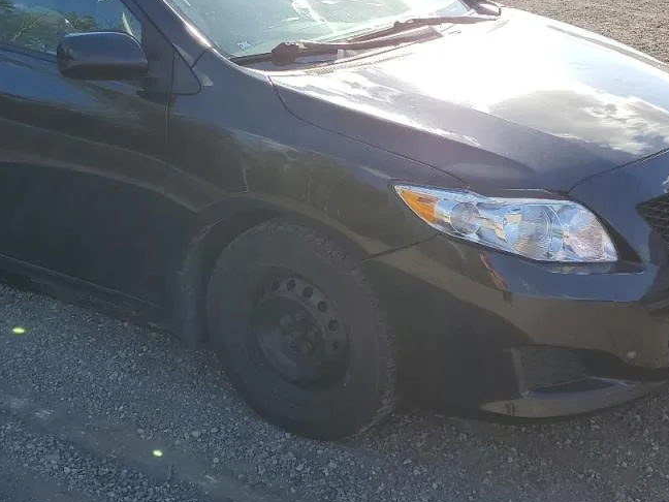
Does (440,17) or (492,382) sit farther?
(440,17)

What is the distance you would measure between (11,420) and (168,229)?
88cm

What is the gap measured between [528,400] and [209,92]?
1.38m

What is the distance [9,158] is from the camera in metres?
3.91

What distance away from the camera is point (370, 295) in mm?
3168

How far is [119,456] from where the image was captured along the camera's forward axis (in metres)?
3.47

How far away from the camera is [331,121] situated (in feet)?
10.5

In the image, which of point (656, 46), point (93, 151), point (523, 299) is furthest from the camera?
point (656, 46)

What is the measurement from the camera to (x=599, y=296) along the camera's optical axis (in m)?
3.02

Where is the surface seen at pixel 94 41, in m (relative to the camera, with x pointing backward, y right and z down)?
(-3.37, -0.79, -0.69)

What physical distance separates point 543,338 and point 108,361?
180cm

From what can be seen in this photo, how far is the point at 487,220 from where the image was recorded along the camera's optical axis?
9.96ft

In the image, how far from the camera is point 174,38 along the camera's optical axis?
3484mm

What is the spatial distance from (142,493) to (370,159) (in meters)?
1.25

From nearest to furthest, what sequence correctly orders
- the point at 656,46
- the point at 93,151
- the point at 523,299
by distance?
1. the point at 523,299
2. the point at 93,151
3. the point at 656,46

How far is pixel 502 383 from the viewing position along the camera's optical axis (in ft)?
10.2

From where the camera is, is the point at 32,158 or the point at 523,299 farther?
the point at 32,158

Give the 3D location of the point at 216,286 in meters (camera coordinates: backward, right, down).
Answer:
(-3.50, -0.40, 0.12)

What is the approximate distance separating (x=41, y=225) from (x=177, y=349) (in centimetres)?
73

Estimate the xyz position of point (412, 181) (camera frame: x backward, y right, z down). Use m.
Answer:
(-3.06, 0.22, -0.20)

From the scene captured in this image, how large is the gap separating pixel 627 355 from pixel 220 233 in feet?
4.30

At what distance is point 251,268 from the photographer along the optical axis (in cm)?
339

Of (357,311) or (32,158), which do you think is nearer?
(357,311)
